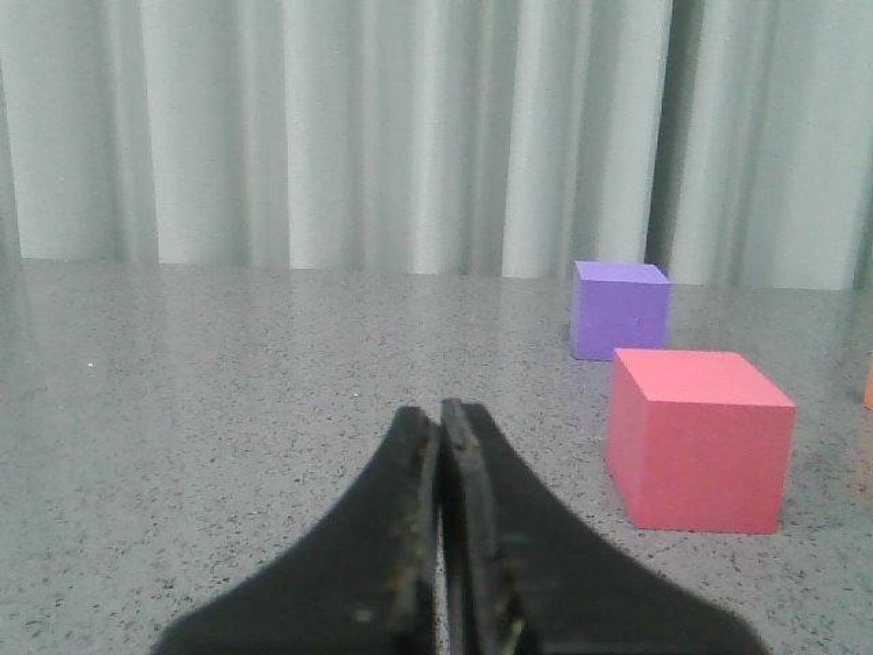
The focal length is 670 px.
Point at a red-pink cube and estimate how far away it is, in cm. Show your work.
Location: (699, 440)
Endpoints: (607, 436), (788, 445)
Size in pixels = √((788 − 607)² + (445 − 436)²) = 181 px
True size ≈ 8.1 cm
Depth = focal length × true size ÷ size in pixels = 670 × 8.1 ÷ 181 = 30.0 cm
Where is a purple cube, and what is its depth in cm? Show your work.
Location: (619, 299)
Endpoints: (571, 309), (667, 314)
Size in pixels = √((667 − 571)² + (314 − 309)²) = 96 px
True size ≈ 6.5 cm
Depth = focal length × true size ÷ size in pixels = 670 × 6.5 ÷ 96 = 45.4 cm
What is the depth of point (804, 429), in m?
0.385
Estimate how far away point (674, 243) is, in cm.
70.8
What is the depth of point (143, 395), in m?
0.411
